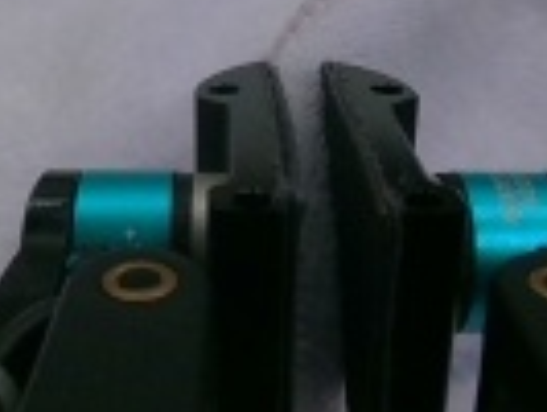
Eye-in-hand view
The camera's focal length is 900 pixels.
Input: Identify the one closer to the camera: the spot at (x=540, y=6) or the spot at (x=507, y=241).
Output: the spot at (x=507, y=241)
Input: Quick one: the spot at (x=232, y=208) nearer the lens than the spot at (x=30, y=35)?
Output: yes
Input: Give me the depth of the spot at (x=88, y=302). Report lengths in millimeters. No need to be exact.
Output: 70 millimetres
Input: Tell me which of the spot at (x=372, y=179) and the spot at (x=2, y=179) is more distant from the lens.
Output: the spot at (x=2, y=179)
Input: how far away is the spot at (x=372, y=179) from the spot at (x=30, y=35)
Report lengths in millimeters. No need to be exact.
Output: 94 millimetres
